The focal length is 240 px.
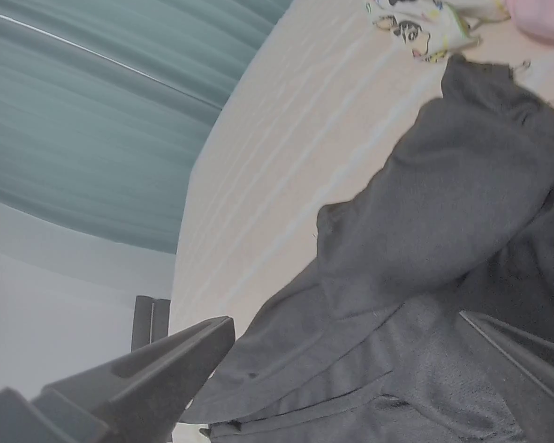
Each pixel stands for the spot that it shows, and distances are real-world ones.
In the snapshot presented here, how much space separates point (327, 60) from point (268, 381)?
1.366ft

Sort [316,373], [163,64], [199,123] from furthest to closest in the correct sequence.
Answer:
[199,123] → [163,64] → [316,373]

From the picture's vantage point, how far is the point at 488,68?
0.093 metres

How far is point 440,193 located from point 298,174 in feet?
0.633

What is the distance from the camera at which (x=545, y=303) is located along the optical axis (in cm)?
5.7

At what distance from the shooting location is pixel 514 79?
8.8 cm

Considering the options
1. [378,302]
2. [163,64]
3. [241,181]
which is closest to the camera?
[378,302]

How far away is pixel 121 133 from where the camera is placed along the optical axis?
4.916ft

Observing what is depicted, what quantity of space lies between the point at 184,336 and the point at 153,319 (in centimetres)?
241.3

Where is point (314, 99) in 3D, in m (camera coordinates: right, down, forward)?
(0.048, -0.170, 0.312)

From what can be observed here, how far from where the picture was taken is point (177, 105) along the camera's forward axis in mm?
1404

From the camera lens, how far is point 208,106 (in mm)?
1427

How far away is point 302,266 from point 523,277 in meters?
0.185

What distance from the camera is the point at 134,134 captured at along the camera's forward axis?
151.9cm

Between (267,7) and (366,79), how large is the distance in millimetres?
1263

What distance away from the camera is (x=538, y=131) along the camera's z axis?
2.74 inches

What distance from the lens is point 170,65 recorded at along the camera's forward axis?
1.209 meters

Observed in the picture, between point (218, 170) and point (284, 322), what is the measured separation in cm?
56.7

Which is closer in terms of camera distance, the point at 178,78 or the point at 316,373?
the point at 316,373

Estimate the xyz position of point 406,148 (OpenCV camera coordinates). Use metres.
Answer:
(0.085, -0.049, 0.142)

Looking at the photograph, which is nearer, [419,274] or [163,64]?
[419,274]

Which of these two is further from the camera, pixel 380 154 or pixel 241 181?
pixel 241 181

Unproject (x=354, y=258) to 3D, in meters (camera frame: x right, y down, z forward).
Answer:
(0.051, 0.025, 0.158)
